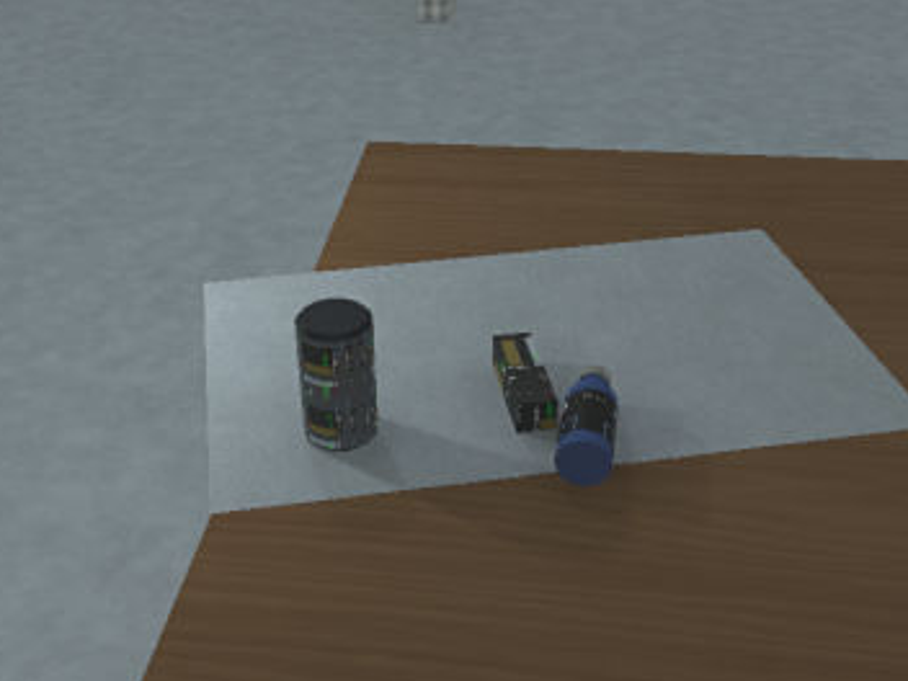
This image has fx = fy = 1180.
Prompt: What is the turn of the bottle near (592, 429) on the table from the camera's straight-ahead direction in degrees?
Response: 10

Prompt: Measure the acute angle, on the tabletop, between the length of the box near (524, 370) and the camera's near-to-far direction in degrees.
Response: 9

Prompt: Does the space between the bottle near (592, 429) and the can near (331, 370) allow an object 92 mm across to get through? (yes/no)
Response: yes

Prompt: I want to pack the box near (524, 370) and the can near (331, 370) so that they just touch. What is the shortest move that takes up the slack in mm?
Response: 121

